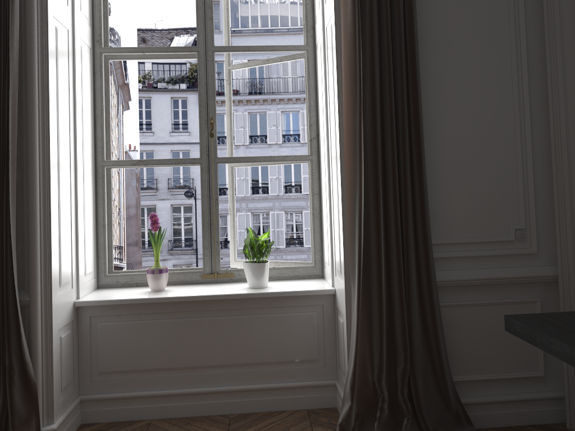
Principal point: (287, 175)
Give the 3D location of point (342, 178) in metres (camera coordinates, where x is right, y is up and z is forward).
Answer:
(0.29, -0.02, 2.60)

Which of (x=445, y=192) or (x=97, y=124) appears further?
(x=97, y=124)

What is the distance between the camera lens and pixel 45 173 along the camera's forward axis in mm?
2491

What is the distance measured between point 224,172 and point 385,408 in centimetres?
409

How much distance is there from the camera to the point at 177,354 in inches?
112

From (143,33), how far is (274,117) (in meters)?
1.88

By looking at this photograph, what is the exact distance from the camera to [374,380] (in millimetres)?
2419

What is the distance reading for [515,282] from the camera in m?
2.66

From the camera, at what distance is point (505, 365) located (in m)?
2.62

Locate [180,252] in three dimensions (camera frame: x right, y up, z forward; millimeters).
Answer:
(-1290, -936, 5986)

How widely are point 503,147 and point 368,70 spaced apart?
34.1 inches

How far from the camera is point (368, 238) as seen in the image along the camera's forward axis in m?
2.49

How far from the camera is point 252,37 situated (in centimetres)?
619

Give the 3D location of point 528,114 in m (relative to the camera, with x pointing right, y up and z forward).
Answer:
(1.31, 0.33, 2.69)

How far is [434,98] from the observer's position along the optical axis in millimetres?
2667

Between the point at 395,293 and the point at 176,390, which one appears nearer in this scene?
the point at 395,293

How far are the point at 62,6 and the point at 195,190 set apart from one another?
350 centimetres

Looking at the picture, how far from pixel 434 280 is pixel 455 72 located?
1.11 meters

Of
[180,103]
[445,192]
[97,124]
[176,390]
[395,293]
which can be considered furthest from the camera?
[180,103]

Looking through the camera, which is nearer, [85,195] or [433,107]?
[433,107]

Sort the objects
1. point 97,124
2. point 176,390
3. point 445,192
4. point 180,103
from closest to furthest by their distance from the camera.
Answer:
point 445,192 → point 176,390 → point 97,124 → point 180,103

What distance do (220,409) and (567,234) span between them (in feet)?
6.92

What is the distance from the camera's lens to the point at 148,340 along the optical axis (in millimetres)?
2845
